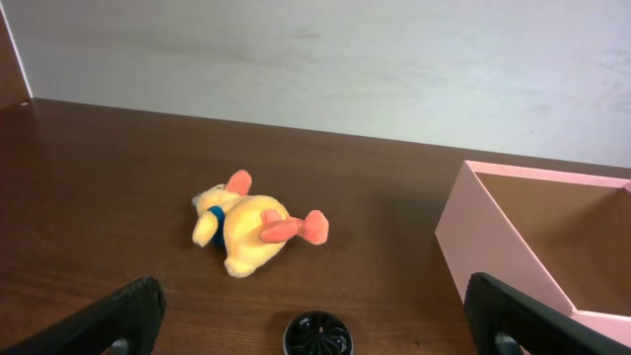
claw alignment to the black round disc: 0.3 cm to the right, 13.9 cm down
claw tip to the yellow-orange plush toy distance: 20.7 cm
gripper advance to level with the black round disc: 9.6 cm
